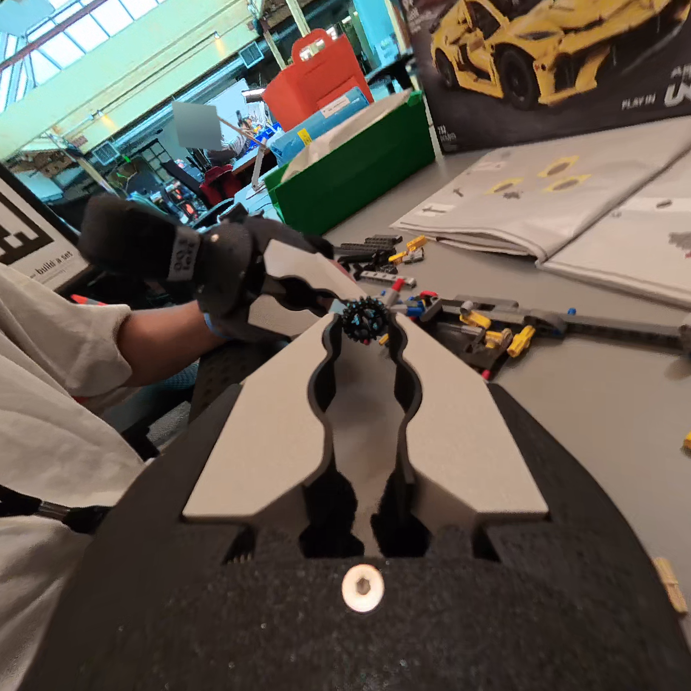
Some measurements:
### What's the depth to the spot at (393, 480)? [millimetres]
~197 mm

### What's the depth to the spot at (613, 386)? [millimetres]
~169 mm

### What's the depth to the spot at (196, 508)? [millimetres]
~66 mm

